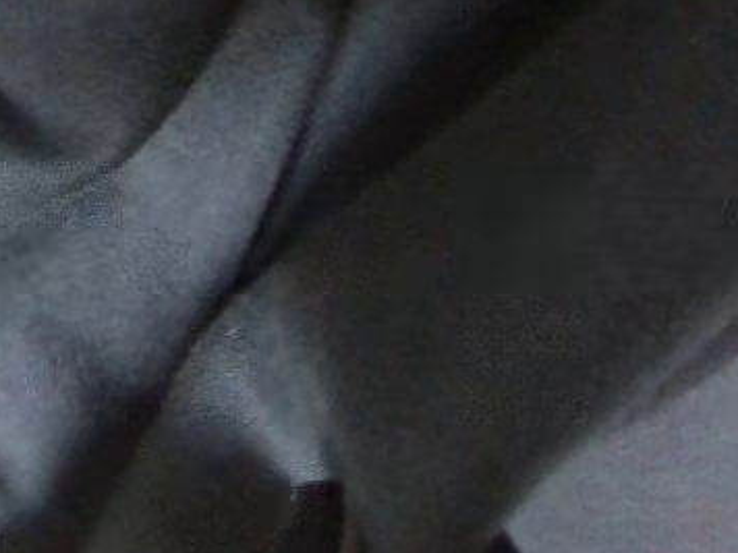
Question: Is it the case that pixel column 86, row 471 is closer to the camera than pixel column 171, row 65? (yes/no)
Answer: no

Question: Depth reading at pixel column 247, row 65? Use a full sentence.
Answer: The camera's distance to pixel column 247, row 65 comes out to 15.4 centimetres.

Question: In three-dimensional space, how far apart are pixel column 421, row 25 and pixel column 349, row 50? Use a full sentence.
Answer: Taking depth into account, pixel column 421, row 25 and pixel column 349, row 50 are 0.9 centimetres apart.

